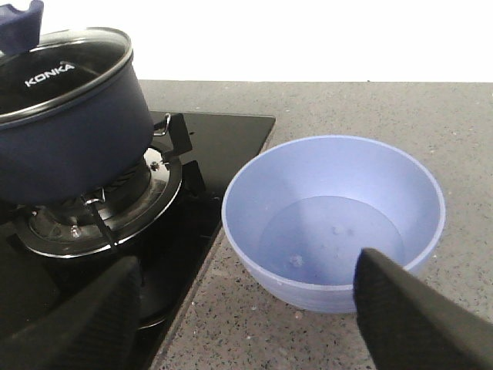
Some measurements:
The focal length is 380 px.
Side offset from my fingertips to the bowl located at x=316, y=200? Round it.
It comes to 6 cm to the right.
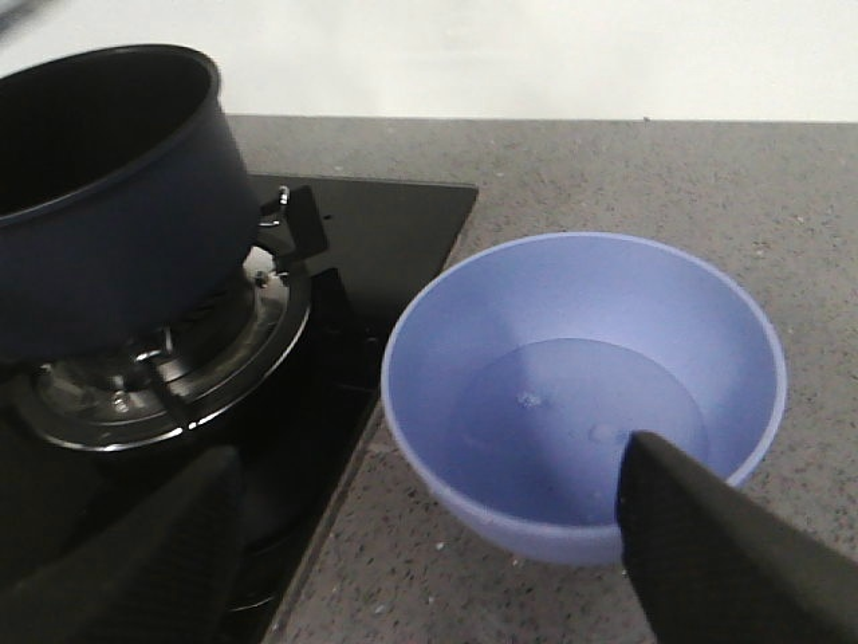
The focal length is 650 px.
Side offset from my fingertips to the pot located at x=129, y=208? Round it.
It comes to 12 cm to the left.
